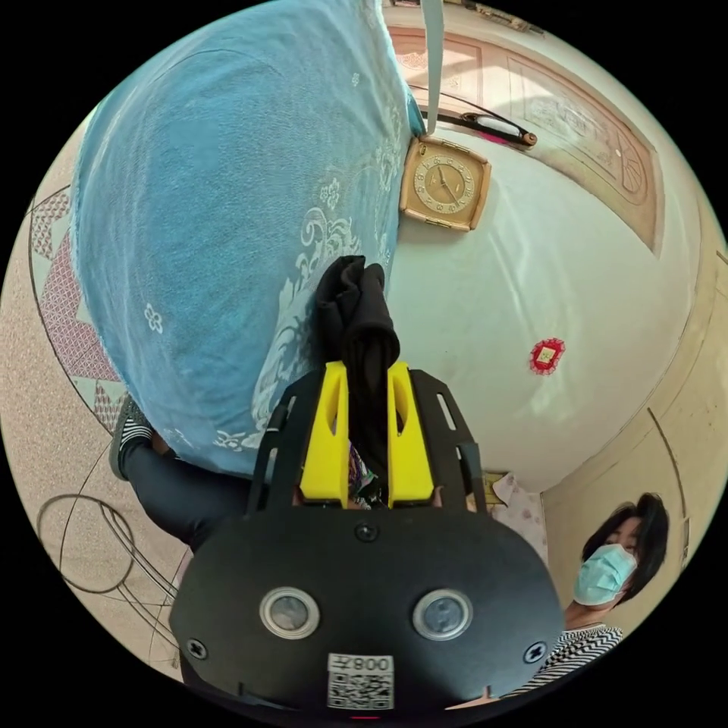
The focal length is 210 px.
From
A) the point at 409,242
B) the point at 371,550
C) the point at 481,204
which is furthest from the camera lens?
the point at 409,242

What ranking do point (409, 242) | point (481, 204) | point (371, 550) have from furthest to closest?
point (409, 242)
point (481, 204)
point (371, 550)

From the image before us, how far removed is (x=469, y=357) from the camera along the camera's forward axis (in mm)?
1663

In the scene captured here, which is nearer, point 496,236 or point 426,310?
point 496,236

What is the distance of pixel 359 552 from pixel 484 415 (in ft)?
7.69

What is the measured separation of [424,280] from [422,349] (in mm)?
578

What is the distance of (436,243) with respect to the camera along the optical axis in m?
1.22

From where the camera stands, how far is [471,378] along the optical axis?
1780mm

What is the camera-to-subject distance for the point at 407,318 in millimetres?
1624

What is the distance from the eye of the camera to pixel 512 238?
3.330 ft

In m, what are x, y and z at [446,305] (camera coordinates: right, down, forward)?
(0.579, -0.486, 1.462)

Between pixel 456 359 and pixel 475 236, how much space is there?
0.98 meters

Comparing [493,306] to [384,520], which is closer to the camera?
[384,520]

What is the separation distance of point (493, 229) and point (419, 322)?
0.87 meters

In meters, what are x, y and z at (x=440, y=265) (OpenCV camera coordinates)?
(0.501, -0.724, 1.300)

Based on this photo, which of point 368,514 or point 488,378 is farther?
point 488,378

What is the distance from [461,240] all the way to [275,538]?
155.5 centimetres

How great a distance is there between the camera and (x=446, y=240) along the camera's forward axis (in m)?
1.19

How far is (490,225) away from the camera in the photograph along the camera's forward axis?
102.3 cm

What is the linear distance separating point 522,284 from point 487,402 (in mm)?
1151

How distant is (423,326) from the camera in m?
1.63

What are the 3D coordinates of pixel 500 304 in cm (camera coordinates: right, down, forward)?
(96.0, -48.1, 131.5)

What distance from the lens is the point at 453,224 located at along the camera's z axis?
3.380 feet
